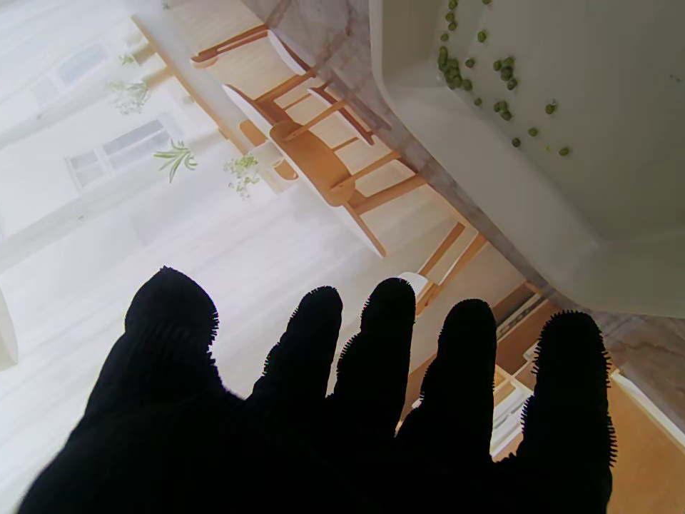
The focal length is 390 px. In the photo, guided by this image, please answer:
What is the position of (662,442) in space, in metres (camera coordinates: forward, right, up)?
(0.388, 0.327, -0.190)

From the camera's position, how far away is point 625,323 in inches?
13.10

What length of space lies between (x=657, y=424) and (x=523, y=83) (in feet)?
1.288

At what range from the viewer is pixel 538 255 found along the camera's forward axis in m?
0.281

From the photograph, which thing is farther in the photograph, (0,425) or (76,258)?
(76,258)

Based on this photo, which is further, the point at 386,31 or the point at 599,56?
the point at 386,31

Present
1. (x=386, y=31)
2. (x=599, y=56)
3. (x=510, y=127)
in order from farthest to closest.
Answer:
(x=510, y=127) > (x=386, y=31) > (x=599, y=56)

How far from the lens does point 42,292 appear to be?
19.29 inches

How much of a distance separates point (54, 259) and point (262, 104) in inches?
14.41

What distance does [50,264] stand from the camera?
507mm

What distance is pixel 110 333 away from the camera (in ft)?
1.513

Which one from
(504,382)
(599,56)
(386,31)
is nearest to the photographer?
(599,56)

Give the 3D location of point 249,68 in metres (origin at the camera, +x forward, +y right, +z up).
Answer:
(0.671, -0.158, 0.322)

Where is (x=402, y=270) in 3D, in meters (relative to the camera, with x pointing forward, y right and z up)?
(0.482, 0.075, -0.017)

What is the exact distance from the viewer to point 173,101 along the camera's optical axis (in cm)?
64.7

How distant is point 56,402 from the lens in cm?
43.0

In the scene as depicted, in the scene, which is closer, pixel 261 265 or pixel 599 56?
pixel 599 56

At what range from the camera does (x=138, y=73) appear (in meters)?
0.683

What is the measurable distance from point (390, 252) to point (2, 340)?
48.2 cm

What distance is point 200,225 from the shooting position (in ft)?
1.701

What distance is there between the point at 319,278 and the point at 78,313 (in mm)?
295

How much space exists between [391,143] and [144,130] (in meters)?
0.387

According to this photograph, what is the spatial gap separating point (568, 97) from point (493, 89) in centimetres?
5.6
